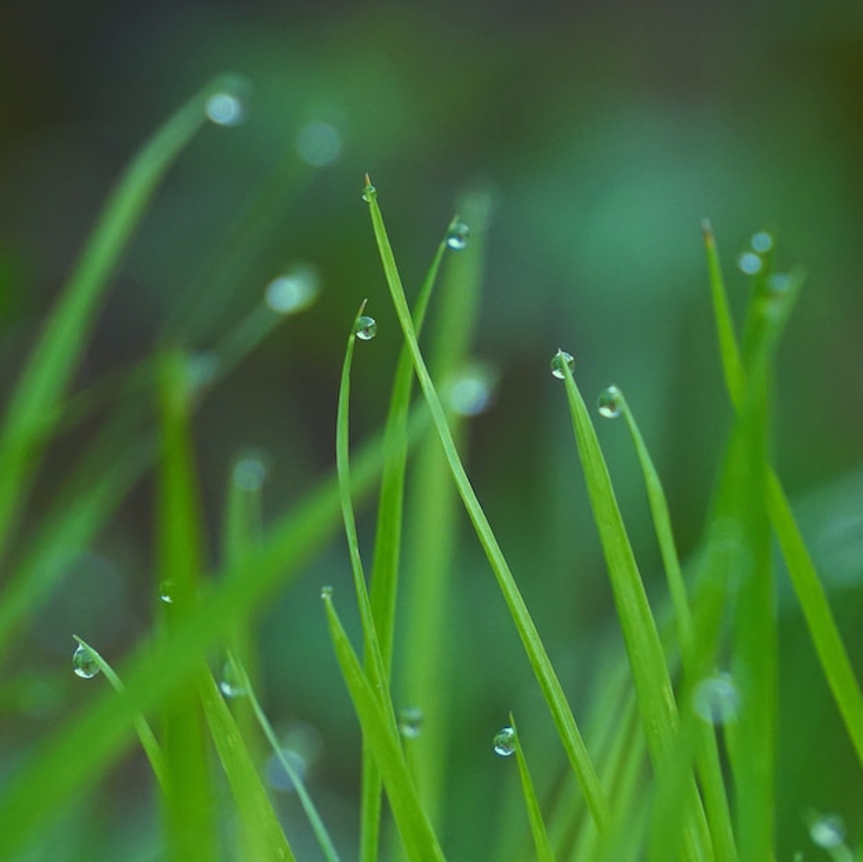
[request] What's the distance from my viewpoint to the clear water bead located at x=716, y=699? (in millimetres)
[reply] 122 millimeters
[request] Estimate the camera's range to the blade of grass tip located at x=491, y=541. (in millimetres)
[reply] 123 millimeters
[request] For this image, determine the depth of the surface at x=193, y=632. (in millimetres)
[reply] 105 millimeters
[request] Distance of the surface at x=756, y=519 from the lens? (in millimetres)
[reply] 118 millimeters
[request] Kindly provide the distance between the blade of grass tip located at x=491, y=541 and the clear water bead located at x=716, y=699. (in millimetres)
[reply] 17 millimeters
